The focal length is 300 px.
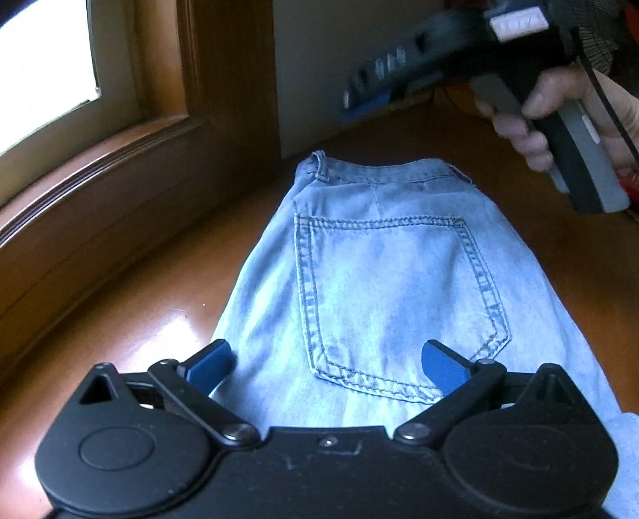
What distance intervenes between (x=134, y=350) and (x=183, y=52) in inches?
10.17

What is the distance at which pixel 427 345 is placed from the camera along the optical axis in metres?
0.139

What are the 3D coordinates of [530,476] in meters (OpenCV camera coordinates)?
(0.043, 0.043, 0.039)

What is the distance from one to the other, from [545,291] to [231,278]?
0.235 meters

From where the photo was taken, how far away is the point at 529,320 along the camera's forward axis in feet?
0.523

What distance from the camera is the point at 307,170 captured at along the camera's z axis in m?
0.275

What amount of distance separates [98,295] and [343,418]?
8.85 inches

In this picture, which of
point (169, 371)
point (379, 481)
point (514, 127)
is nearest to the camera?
point (379, 481)

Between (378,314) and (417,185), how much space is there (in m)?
0.163

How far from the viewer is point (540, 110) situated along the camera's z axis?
0.123 meters

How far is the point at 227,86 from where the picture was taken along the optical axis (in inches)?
9.66

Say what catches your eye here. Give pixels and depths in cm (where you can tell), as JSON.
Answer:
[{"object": "pale wall", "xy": [316, 80], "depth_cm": 34.7}, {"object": "fan", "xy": [599, 48]}]

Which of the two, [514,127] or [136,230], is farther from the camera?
[136,230]

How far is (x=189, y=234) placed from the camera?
257 mm

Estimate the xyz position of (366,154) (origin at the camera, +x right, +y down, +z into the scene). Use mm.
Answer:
(55, -160, 377)

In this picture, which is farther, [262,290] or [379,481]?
[262,290]

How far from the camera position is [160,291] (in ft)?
0.678

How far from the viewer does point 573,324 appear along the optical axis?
6.13 inches
